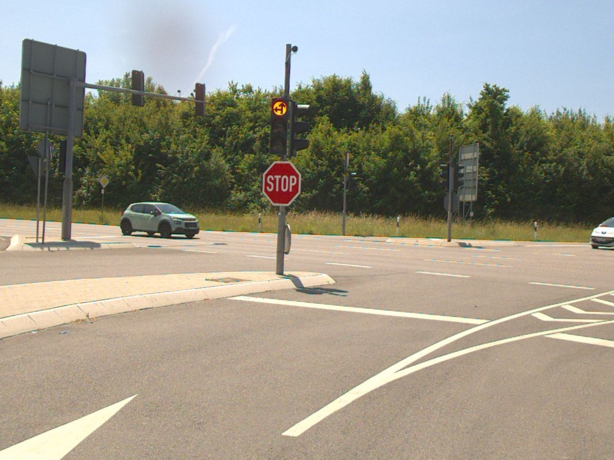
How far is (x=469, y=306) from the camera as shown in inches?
524

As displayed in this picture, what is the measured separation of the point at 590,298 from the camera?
1538cm

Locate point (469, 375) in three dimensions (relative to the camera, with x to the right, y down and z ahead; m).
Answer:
(1.55, 1.32, 7.53)

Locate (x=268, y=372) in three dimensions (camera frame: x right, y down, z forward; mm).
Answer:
(-360, 1272, 7400)

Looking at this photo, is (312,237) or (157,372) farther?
(312,237)

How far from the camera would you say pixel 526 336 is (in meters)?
10.1

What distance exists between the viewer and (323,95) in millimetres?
68653

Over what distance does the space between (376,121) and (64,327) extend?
195ft

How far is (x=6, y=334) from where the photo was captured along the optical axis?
8898 mm

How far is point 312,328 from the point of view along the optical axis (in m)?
10.4

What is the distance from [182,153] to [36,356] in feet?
181

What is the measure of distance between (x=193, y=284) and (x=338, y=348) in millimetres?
5596

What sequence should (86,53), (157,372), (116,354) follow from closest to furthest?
(157,372) < (116,354) < (86,53)

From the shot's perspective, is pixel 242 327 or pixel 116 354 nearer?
pixel 116 354

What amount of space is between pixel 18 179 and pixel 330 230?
31174 millimetres

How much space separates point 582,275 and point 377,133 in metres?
47.6

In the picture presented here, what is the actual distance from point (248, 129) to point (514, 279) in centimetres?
4896

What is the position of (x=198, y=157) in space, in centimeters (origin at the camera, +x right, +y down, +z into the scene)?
(-865, -555, 6292)

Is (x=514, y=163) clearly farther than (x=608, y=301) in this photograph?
Yes

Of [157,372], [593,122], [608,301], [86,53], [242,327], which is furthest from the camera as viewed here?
[593,122]

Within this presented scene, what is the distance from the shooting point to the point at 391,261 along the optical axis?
23963 millimetres

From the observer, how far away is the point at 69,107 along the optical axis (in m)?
28.3

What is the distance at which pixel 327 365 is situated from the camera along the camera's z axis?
7783mm
